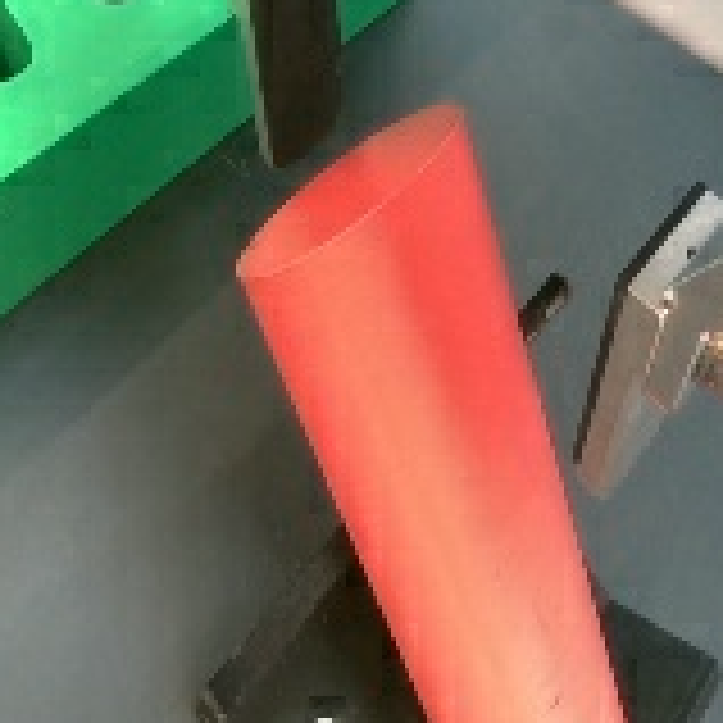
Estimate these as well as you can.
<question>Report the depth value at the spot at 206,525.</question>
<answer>22.2 centimeters.</answer>
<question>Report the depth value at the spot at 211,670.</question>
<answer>21.1 centimeters.</answer>
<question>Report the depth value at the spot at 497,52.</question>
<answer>30.6 centimeters.</answer>
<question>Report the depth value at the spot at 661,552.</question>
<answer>25.9 centimeters.</answer>
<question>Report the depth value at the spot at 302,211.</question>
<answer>14.1 centimeters.</answer>
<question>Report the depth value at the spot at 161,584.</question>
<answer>21.4 centimeters.</answer>
